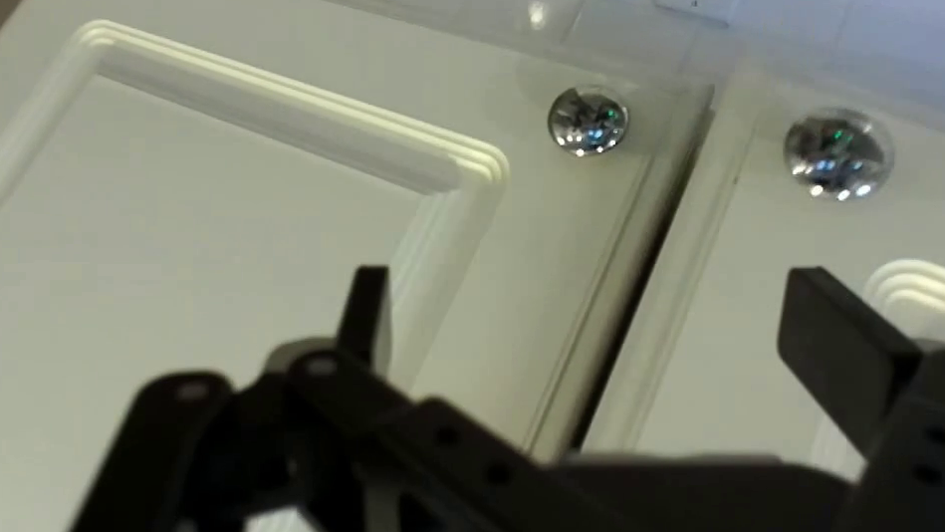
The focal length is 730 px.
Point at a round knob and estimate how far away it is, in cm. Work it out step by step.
Location: (588, 115)
Edges: (548, 121), (627, 121)
Size in the image = 627 - 548 = 79 px
Real size ~ 3.1 cm
Depth = focal length * real size / size in the image = 730 * 3.1 / 79 = 28.6 cm
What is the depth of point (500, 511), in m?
0.078
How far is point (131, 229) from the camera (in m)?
0.324
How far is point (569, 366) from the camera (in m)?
0.261
